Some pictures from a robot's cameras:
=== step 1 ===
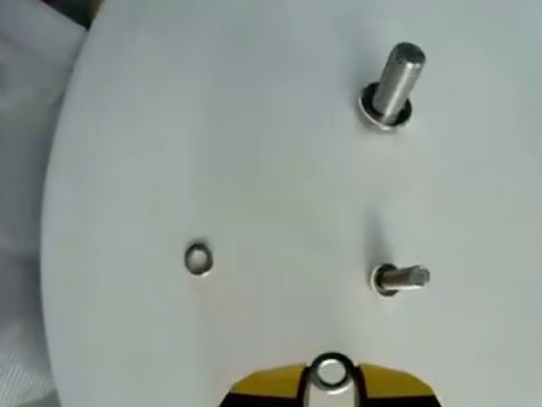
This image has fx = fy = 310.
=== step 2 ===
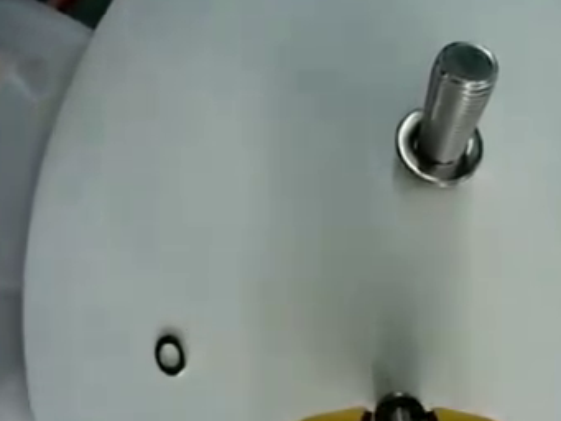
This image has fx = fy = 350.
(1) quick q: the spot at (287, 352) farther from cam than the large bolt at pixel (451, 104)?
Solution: yes
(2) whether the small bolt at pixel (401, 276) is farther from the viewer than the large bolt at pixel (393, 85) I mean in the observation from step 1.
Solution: no
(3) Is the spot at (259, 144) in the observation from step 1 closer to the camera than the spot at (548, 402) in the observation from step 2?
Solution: no
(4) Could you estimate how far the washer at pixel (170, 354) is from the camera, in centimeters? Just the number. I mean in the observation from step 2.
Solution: 14.8
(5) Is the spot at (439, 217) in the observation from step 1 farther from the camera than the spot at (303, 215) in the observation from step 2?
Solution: yes
